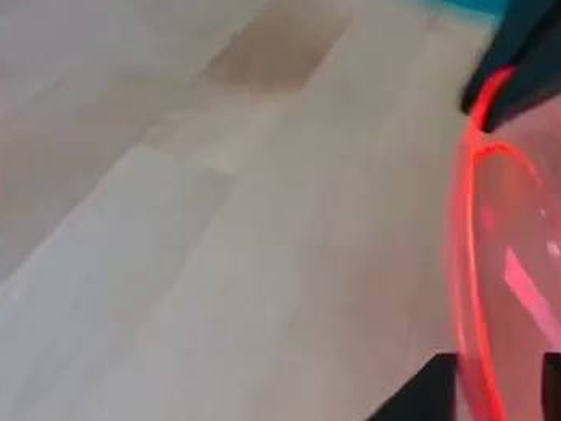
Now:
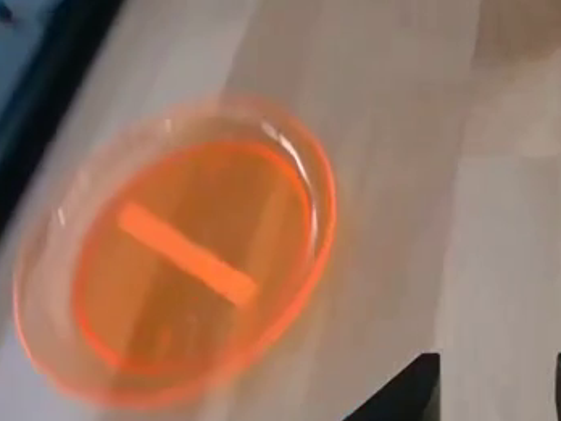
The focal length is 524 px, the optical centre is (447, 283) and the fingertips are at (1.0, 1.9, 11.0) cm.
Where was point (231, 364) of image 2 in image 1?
out of view
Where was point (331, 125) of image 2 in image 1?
[2, 64]
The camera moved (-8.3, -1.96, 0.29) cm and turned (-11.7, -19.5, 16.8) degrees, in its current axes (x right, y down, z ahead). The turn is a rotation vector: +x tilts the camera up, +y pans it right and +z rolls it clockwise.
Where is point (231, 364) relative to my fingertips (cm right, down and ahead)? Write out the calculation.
Match in image 1: out of view, so can't triangulate
Depth by eye: about 22.6 cm
Right of the camera = (x - centre x) * depth / focal length = (231 - 447) * 22.6 / 524 = -9.3 cm
Down from the camera = (y - centre y) * depth / focal length = (364 - 283) * 22.6 / 524 = 3.5 cm
From the fingertips = (right, down, depth) - fingertips = (-9.3, 3.5, 22.6) - (1.0, 1.9, 11.0) = (-10.3, 1.6, 11.6) cm
Between the fingers? no
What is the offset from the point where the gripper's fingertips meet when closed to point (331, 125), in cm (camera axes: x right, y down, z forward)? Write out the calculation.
Match in image 1: (2, 64)
Lens distortion: small
Corrected for the turn = (2, 64) rotated by (11.7, 19.5, -16.8) degrees = (177, 91)
Parallax in x = 177 - 331 = -154 px
Pixels from centre = 177 - 447 = -270 px
Depth = (focal length * move right - pixels from centre * move ahead) / parallax = (524 * (-8.3) - (-270) * 0.29) / (-154) = (-4349.2 - (-78.3)) / (-154) = -4270.9 / (-154) = 27.7 cm
Right of the camera = (x - centre x) * depth / focal length = (331 - 447) * 27.7 / 524 = -6.1 cm
Down from the camera = (y - centre y) * depth / focal length = (125 - 283) * 27.7 / 524 = -8.4 cm
From the fingertips = (right, down, depth) - fingertips = (-6.1, -8.4, 27.7) - (1.0, 1.9, 11.0) = (-7.1, -10.3, 16.7) cm
Between the fingers? no
